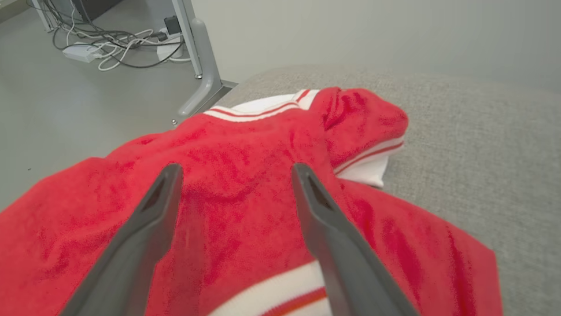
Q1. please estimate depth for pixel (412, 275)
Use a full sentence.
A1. Pixel (412, 275) has a depth from the camera of 117 millimeters.

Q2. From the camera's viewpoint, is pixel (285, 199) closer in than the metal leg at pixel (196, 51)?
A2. yes

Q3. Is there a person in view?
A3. No, nobody is in view.

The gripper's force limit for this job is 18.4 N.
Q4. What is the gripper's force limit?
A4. 18.4 N

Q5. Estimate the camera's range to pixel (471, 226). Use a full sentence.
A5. From the viewpoint of this photo, pixel (471, 226) is 140 millimeters away.

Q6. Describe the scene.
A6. A crumpled red cloth with white striped bands lies on a grey fabric surface, with two dark gripper fingers over it. Behind it, a metal leg stands on a grey floor near a tangle of black and white cables. A plain pale surface fills the upper right.

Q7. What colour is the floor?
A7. The floor is grey.

